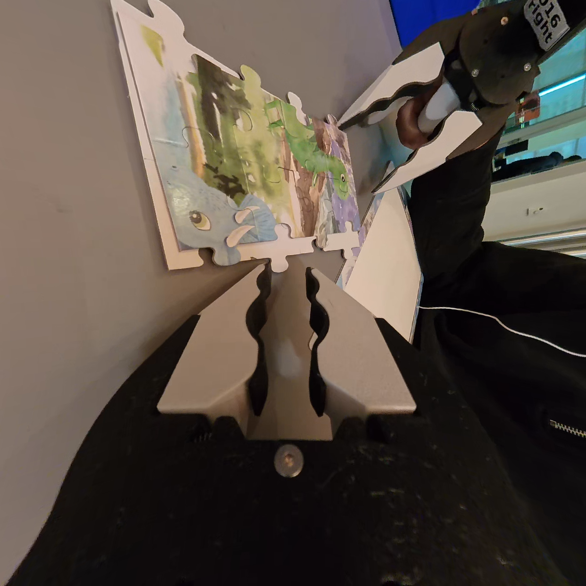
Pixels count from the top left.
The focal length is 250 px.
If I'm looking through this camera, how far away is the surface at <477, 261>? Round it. I'd estimate 0.40 metres.
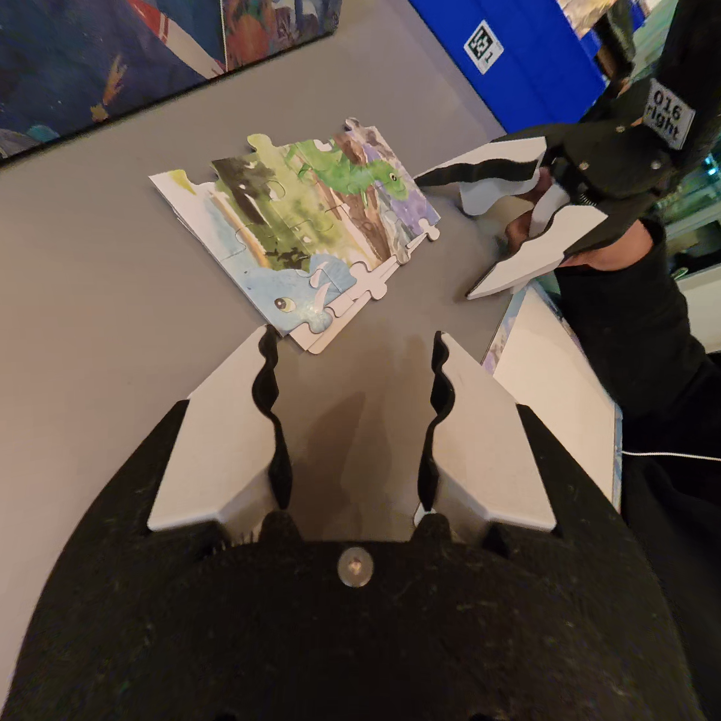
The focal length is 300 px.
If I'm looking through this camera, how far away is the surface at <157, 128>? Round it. I'd estimate 0.15 metres.
